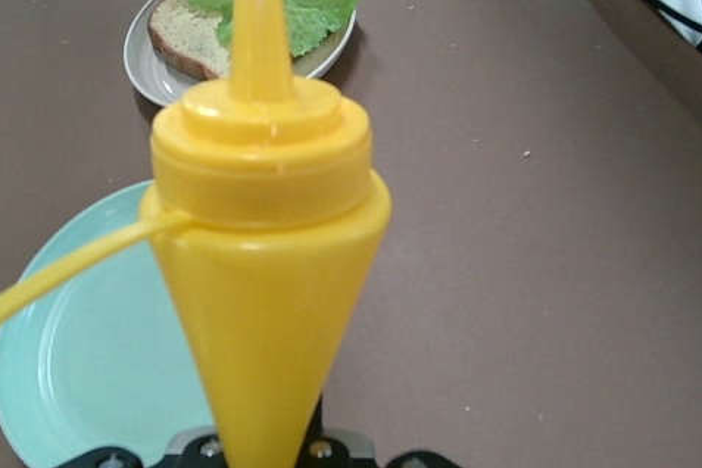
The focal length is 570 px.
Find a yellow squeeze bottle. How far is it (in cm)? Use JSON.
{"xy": [261, 153], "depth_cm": 9.5}
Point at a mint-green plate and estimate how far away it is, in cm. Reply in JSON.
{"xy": [93, 368], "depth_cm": 33.9}
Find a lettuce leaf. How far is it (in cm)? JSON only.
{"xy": [323, 0], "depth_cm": 44.9}
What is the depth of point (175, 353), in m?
0.336
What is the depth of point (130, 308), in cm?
35.9
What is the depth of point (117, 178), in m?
0.432
